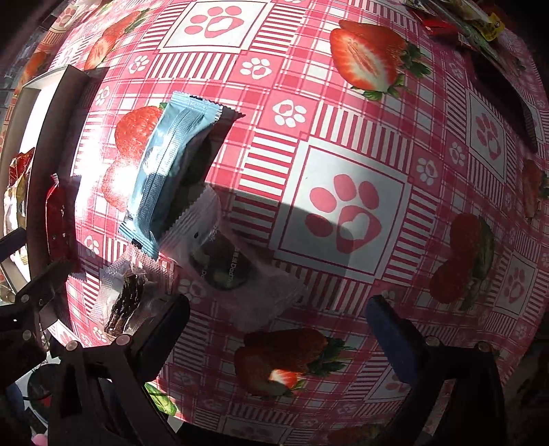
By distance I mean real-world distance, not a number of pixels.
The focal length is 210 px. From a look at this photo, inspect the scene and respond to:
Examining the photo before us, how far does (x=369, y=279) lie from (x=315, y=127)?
0.10 meters

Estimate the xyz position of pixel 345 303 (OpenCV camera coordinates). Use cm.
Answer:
(4.8, 4.8, 13.4)

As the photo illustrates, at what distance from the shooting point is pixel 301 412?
0.16 m

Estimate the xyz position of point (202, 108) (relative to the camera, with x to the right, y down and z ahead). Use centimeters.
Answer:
(-4.1, -7.0, 9.9)

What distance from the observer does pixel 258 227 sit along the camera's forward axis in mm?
124

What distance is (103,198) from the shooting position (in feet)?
0.40

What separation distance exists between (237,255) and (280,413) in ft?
0.60

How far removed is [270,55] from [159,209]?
4.74 inches

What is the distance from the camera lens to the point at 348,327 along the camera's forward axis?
13.8cm

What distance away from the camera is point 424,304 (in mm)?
136

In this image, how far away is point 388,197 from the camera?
0.12m

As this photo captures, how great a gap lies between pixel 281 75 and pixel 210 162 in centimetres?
7.1

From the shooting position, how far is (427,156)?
0.11 meters

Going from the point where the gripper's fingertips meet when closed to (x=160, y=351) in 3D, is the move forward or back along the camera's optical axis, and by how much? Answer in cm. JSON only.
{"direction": "back", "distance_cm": 6.2}

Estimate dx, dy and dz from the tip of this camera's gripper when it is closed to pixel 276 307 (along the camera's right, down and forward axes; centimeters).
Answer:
(-0.1, 1.1, 0.1)

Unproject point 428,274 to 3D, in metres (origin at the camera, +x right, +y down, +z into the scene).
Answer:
(0.118, 0.032, 0.130)

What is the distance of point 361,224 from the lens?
0.12 metres

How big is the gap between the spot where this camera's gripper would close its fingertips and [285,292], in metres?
0.006

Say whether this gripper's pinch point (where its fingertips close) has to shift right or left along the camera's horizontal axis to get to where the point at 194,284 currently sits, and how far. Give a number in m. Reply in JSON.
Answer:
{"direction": "left", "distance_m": 0.055}

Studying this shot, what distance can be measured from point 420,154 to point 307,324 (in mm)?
143

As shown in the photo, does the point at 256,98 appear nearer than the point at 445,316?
Yes

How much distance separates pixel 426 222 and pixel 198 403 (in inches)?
10.78

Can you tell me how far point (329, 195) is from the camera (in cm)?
12.0
